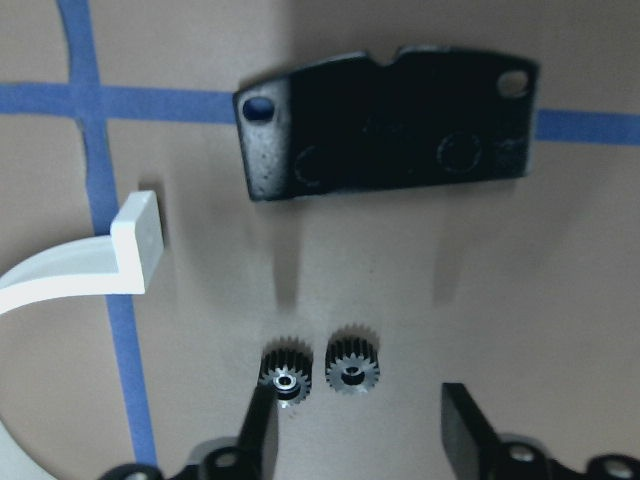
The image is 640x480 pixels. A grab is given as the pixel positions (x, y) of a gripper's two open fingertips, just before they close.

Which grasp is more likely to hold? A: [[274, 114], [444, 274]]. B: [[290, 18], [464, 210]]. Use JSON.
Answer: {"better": "B", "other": "finger_hits_object"}

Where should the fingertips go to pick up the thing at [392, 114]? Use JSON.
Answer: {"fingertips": [[379, 4], [386, 214]]}

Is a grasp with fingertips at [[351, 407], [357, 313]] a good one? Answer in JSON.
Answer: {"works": true}

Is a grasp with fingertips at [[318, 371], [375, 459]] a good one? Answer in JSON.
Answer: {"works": false, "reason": "slips"}

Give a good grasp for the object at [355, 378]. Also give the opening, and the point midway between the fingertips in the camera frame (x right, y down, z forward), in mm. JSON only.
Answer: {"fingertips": [[350, 405], [353, 315]], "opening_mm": 46, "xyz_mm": [12, 49, 189]}

